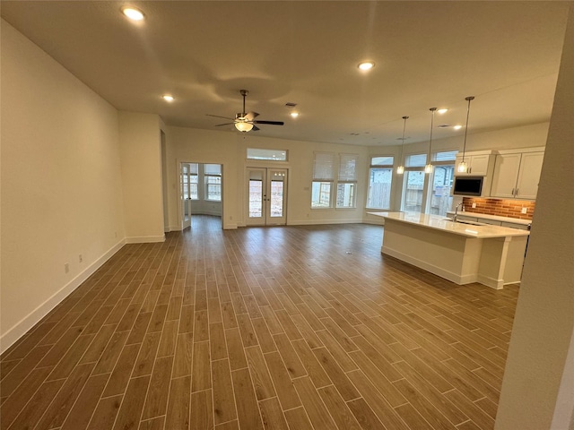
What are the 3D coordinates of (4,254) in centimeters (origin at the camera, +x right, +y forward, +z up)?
(-254, 227, -36)

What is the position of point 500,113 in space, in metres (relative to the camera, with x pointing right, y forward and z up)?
(4.00, 4.71, 1.90)

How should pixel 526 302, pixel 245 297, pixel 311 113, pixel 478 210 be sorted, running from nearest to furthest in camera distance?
pixel 526 302
pixel 245 297
pixel 311 113
pixel 478 210

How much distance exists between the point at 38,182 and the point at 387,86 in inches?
176

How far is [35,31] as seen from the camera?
2.48 m

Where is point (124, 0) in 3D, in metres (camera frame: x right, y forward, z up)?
(-1.30, 2.02, 1.72)

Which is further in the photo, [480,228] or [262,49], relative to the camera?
[480,228]

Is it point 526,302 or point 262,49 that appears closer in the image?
point 526,302

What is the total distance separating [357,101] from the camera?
14.1 ft

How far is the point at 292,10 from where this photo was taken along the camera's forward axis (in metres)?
2.08

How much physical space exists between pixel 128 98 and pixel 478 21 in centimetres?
505

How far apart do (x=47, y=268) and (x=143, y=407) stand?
7.24ft

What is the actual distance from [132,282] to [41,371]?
175 centimetres

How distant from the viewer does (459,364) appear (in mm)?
2262

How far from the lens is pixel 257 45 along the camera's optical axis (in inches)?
103

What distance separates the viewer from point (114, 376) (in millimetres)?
1997

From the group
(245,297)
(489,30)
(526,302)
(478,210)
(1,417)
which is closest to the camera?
(526,302)

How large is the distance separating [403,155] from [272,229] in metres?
5.26

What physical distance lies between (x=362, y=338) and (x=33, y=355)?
3020 mm

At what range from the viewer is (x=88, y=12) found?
2184mm

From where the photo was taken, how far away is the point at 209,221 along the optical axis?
912 centimetres

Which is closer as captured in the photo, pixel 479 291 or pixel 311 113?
pixel 479 291

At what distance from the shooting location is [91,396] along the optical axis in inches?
71.4
